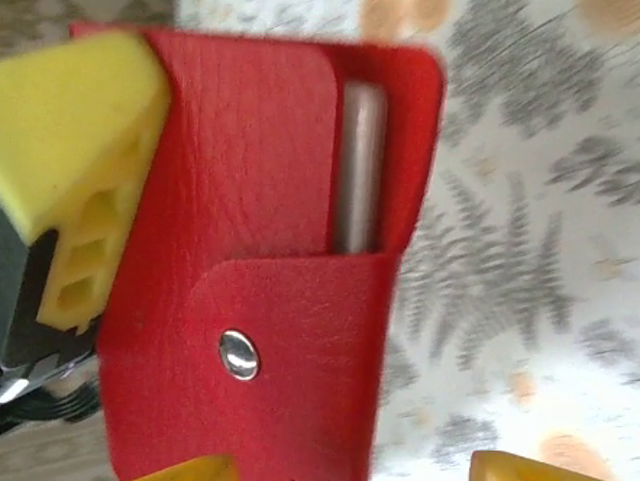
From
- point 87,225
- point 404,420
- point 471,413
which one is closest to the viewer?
point 87,225

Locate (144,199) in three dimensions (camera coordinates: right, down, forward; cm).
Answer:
(-3.6, -0.8, 11.8)

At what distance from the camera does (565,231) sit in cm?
22.3

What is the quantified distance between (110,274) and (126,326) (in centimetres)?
1.3

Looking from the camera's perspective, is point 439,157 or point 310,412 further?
point 439,157

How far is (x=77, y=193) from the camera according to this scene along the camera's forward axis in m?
0.10

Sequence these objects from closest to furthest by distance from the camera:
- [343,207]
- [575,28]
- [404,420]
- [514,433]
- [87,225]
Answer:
[343,207], [87,225], [575,28], [514,433], [404,420]

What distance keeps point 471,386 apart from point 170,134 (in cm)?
21.5

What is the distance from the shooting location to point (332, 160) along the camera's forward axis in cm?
8.9

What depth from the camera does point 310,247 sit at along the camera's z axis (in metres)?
0.10

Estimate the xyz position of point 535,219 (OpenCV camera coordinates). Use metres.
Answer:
(0.091, -0.009, 0.236)

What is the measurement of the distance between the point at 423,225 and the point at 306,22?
17.6 centimetres

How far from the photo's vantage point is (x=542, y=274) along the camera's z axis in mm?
234

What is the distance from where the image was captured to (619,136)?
0.20m

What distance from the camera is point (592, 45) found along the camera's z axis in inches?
8.21

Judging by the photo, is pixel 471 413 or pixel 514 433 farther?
pixel 471 413

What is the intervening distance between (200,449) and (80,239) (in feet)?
0.17

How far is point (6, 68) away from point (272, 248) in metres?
0.06

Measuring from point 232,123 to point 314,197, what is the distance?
0.83 inches

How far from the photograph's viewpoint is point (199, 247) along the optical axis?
0.365 ft

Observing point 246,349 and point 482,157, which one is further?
point 482,157

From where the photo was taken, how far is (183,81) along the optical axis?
0.10m

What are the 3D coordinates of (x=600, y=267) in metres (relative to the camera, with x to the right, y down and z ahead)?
(0.107, 0.010, 0.211)
